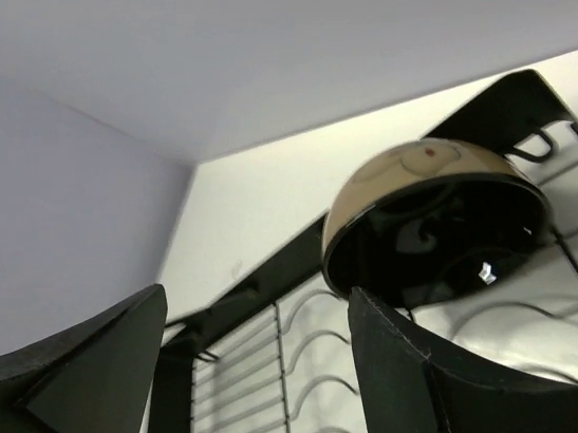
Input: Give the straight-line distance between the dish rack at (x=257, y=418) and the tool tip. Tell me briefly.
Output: The distance from the fingertips to the dish rack at (x=257, y=418) is 0.245 m.
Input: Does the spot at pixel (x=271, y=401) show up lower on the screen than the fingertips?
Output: Yes.
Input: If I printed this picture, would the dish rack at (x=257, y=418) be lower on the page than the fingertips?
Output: Yes.
